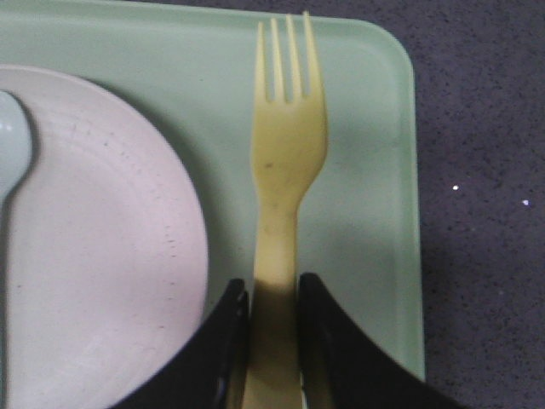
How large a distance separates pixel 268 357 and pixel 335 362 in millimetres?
32

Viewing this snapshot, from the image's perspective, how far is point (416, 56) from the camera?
255mm

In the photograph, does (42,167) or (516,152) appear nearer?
(42,167)

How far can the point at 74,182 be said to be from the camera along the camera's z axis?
0.218 metres

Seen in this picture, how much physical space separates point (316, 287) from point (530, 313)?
182 mm

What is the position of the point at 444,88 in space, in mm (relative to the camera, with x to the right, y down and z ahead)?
(104, -64, 252)

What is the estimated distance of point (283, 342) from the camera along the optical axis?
103 mm

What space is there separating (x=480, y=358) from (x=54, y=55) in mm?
278

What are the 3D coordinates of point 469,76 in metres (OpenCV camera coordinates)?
(0.121, -0.072, 0.256)

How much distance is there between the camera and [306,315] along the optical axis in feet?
0.313

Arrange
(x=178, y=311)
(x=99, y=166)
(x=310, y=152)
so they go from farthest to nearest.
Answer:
(x=99, y=166), (x=178, y=311), (x=310, y=152)

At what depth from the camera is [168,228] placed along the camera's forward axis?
21.3cm

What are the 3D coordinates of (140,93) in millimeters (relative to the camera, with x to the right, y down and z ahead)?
(-71, -56, 232)

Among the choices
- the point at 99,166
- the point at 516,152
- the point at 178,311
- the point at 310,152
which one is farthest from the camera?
the point at 516,152

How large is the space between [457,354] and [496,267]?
0.052 m

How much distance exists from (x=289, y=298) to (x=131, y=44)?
0.618 feet

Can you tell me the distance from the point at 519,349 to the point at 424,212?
8.6 centimetres

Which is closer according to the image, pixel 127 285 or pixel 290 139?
pixel 290 139

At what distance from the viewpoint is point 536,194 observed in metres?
0.243

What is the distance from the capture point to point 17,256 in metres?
0.206

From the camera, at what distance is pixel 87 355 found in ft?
0.657

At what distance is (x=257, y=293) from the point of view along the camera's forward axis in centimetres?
10.9

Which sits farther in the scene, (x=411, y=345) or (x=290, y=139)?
(x=411, y=345)
